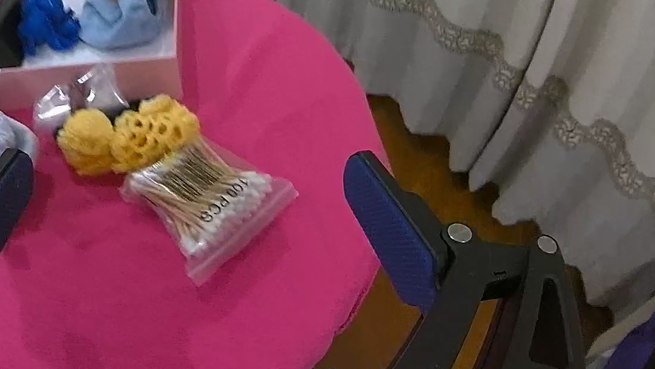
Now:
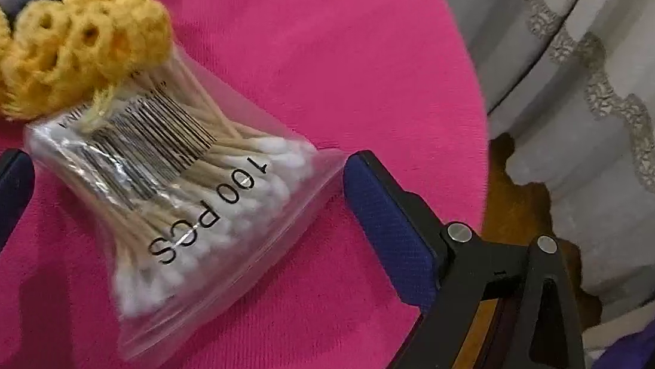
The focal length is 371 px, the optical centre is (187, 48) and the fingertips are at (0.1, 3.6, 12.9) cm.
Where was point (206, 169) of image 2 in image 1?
[219, 185]
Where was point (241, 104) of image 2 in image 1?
[235, 159]
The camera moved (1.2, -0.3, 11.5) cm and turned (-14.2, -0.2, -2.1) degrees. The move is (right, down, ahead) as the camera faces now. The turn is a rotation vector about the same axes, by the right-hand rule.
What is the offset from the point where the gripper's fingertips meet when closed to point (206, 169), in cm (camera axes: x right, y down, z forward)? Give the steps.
Same point in image 1: (219, 185)
Lens distortion: too large to triangulate
Estimated depth ≈ 8.5 cm
Right of the camera = (x - centre x) * depth / focal length = (206 - 187) * 8.5 / 371 = 0.4 cm
Down from the camera = (y - centre y) * depth / focal length = (169 - 48) * 8.5 / 371 = 2.8 cm
Offset = (right, down, depth) - fingertips = (0.4, 2.8, 8.5) - (0.1, 3.6, 12.9) = (0.3, -0.8, -4.4) cm
Would the fingertips close on that exact spot? no
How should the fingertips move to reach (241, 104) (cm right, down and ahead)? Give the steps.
Same point in image 1: (235, 159)
Lens distortion: too large to triangulate
Estimated depth ≈ 11.3 cm
Right of the camera = (x - centre x) * depth / focal length = (241 - 187) * 11.3 / 371 = 1.6 cm
Down from the camera = (y - centre y) * depth / focal length = (104 - 48) * 11.3 / 371 = 1.7 cm
Offset = (right, down, depth) - fingertips = (1.6, 1.7, 11.3) - (0.1, 3.6, 12.9) = (1.5, -1.9, -1.6) cm
Would the fingertips close on that exact spot? no
